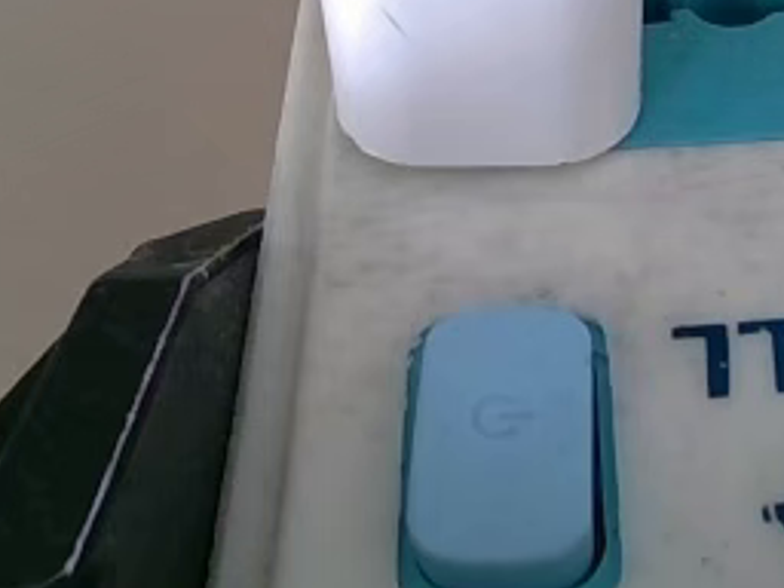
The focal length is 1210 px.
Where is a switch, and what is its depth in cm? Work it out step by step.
Position in the image: (500, 516)
Edges: (408, 453), (595, 453)
Span in the image = 595 - 408 = 187 px
Actual span ≈ 1.1 cm
Depth = focal length · actual span / span in the image = 1210 · 1.1 / 187 = 7.1 cm
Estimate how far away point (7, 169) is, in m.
0.149
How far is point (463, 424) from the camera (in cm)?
7.5
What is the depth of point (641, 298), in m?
0.084
